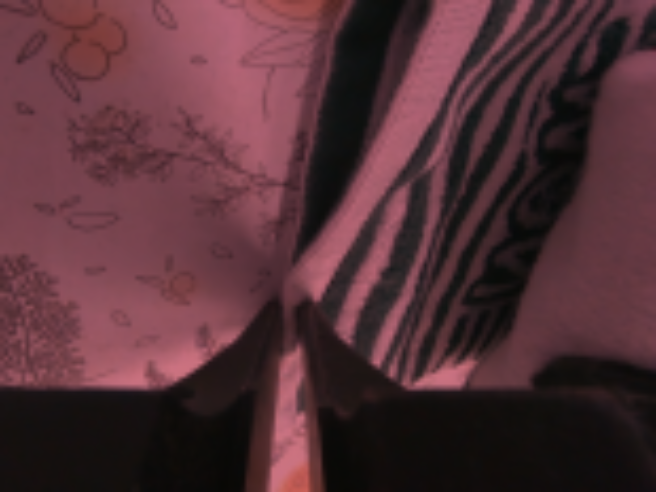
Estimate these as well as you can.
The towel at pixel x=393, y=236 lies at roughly 15.2 cm from the camera.
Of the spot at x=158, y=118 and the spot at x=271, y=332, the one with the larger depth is the spot at x=271, y=332.
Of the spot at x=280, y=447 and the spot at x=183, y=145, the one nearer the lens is the spot at x=183, y=145.
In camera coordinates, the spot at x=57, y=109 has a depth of 8.5 cm.
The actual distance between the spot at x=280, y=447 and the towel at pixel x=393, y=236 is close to 11.7 cm.
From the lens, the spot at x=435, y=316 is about 19.7 cm away.
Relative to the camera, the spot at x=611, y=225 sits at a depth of 12.3 cm.
